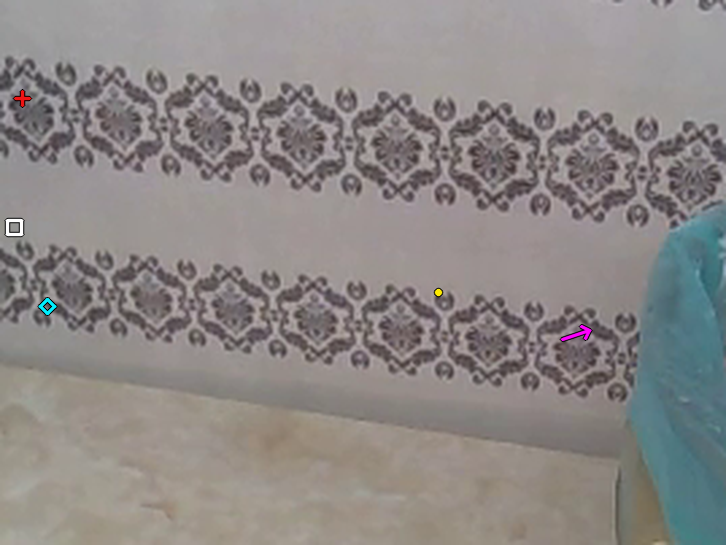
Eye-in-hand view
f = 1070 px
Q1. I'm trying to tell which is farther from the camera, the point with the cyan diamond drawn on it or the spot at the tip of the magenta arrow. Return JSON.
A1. {"estimate": "point with the cyan diamond drawn on it"}

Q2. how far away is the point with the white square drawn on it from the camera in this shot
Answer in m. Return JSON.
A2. {"estimate_m": 0.770}

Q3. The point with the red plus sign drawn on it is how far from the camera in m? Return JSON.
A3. {"estimate_m": 0.714}

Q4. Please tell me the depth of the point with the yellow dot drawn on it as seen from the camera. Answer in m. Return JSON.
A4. {"estimate_m": 0.697}

